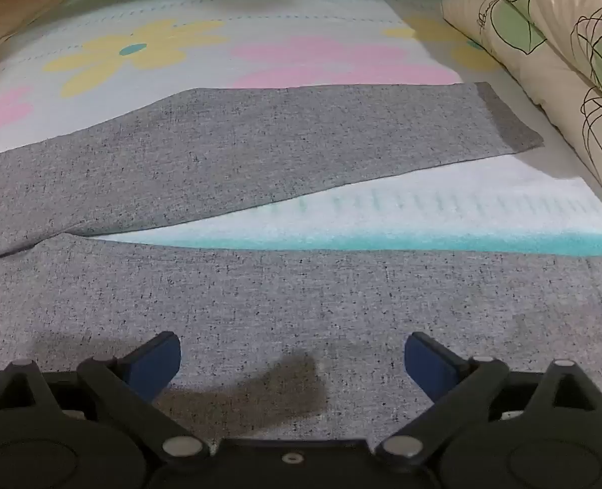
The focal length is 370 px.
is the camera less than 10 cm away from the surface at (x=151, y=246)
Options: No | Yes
No
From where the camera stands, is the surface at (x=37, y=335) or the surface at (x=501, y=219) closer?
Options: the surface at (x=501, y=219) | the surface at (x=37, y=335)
the surface at (x=37, y=335)
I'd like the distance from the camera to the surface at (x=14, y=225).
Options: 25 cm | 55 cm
25 cm
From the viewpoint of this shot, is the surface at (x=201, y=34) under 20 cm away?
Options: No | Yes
No
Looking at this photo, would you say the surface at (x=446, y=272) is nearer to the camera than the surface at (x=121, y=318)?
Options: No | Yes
No
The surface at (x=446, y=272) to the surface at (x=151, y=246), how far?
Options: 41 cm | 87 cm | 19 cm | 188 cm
19 cm
